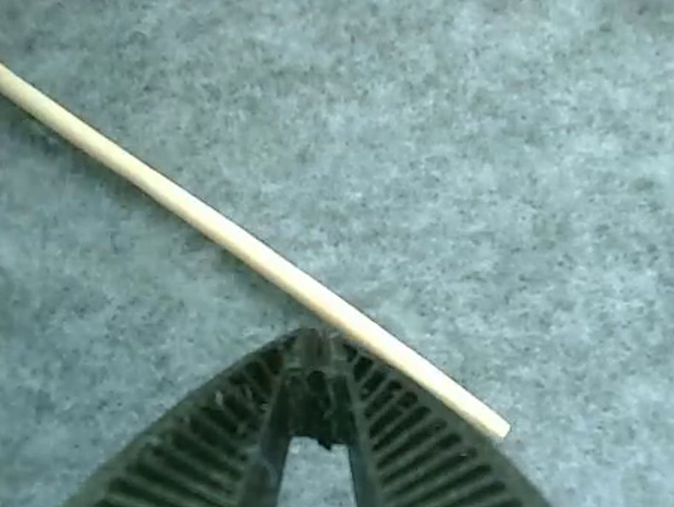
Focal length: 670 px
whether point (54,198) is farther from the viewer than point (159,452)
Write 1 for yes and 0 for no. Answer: 1
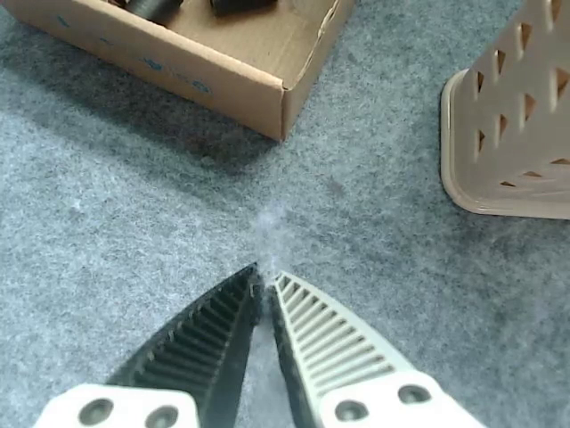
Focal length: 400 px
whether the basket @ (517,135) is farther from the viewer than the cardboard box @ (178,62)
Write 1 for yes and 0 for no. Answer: 0
